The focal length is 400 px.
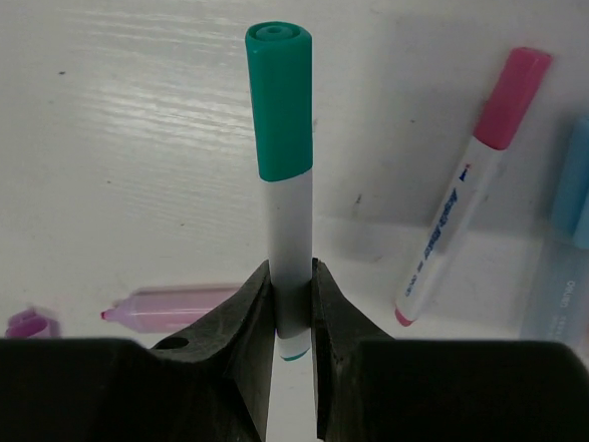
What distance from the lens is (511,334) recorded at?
185mm

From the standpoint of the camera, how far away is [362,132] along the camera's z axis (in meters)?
0.147

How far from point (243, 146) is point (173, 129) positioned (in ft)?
0.098

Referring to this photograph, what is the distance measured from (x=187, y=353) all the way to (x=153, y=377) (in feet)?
0.093

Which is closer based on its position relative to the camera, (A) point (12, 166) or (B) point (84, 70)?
(B) point (84, 70)

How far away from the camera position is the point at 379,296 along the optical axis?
0.189 meters

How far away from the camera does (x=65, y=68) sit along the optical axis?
158 millimetres

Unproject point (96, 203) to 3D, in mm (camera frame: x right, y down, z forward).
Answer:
(-96, -8, 194)

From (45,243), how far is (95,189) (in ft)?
0.188

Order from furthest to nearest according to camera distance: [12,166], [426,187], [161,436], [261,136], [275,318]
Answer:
[12,166] > [426,187] > [275,318] > [261,136] > [161,436]

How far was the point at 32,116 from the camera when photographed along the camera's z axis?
0.571ft

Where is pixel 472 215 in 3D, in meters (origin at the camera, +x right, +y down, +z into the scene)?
(0.070, -0.002, 0.153)

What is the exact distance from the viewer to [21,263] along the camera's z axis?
0.763 feet

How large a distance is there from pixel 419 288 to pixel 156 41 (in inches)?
5.75

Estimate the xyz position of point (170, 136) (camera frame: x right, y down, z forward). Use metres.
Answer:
(-0.052, -0.035, 0.165)

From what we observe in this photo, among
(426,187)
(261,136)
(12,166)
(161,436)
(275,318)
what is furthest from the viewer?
(12,166)

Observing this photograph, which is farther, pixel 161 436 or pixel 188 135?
pixel 188 135

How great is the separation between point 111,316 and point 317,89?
176mm

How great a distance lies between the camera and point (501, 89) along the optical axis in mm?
126

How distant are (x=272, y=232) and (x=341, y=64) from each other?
65mm

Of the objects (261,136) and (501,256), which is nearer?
(261,136)

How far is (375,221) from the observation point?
0.166 m

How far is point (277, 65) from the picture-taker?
0.084 meters
